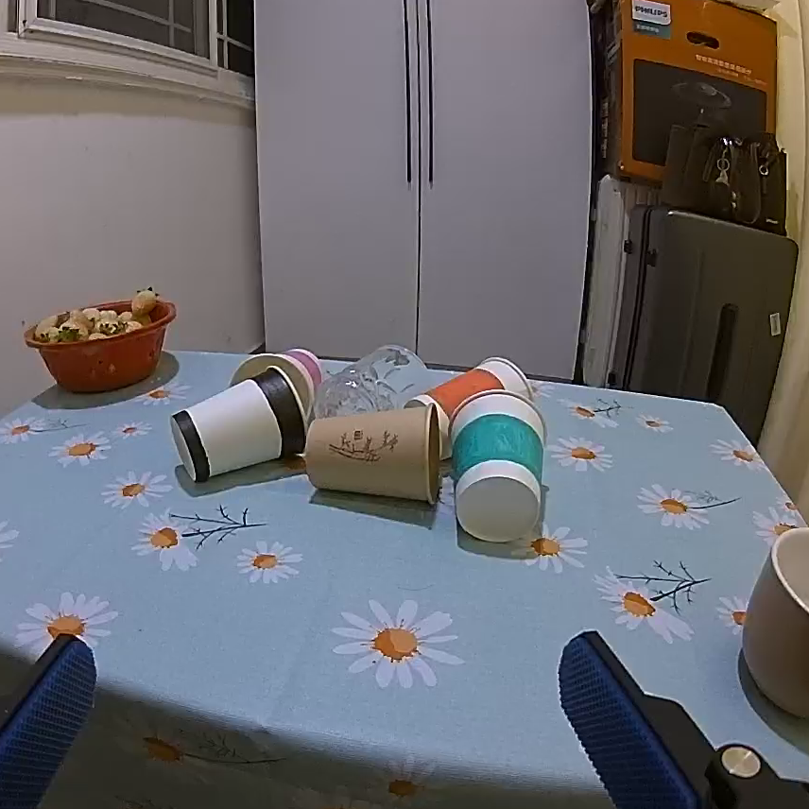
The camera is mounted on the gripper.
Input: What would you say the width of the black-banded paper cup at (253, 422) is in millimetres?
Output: 60 millimeters
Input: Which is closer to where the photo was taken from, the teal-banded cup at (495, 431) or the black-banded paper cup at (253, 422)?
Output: the teal-banded cup
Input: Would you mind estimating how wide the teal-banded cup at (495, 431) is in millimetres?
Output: 58 millimeters
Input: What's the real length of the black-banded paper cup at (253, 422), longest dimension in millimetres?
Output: 98 millimeters
